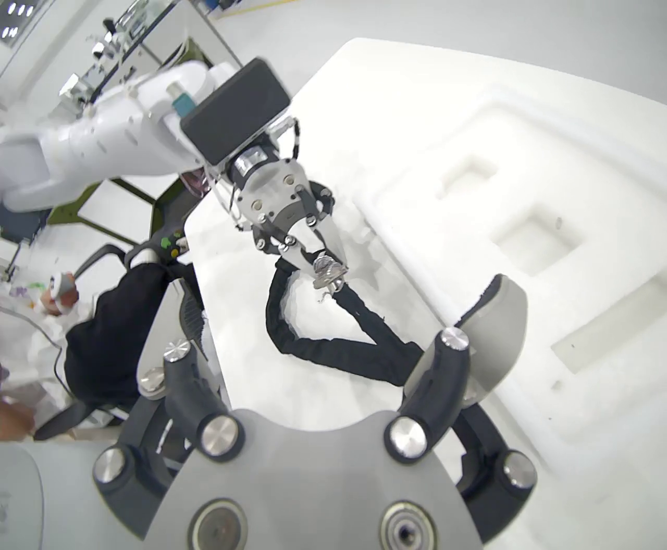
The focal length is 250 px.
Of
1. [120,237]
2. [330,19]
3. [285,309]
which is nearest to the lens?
[285,309]

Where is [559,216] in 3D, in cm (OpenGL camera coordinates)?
(19.8, 4.3, -19.4)

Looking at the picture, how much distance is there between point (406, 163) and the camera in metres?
0.283

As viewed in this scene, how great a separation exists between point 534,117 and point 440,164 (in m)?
0.100

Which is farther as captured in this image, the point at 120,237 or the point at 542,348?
the point at 120,237

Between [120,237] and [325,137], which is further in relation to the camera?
[120,237]

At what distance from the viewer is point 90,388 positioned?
0.459m

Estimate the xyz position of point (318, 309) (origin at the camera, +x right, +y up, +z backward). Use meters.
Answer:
(-0.008, -0.056, -0.325)

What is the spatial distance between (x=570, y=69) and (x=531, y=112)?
1.157 metres

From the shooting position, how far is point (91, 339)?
0.453m

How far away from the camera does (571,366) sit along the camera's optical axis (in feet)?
0.529

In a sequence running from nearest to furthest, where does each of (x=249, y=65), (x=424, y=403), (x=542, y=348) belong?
(x=424, y=403) < (x=249, y=65) < (x=542, y=348)

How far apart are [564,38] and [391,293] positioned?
1518 mm

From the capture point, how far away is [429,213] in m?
0.254

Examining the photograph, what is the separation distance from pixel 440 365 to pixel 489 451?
0.028m

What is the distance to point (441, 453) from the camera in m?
0.209

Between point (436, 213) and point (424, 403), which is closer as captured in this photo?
point (424, 403)

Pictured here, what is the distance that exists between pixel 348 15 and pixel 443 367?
2.802m

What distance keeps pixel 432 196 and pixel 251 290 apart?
0.974 ft

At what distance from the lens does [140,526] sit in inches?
2.05

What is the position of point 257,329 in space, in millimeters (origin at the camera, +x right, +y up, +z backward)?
(-99, -93, -369)

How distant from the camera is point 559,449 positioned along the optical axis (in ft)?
0.470

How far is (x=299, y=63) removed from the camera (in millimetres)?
2028
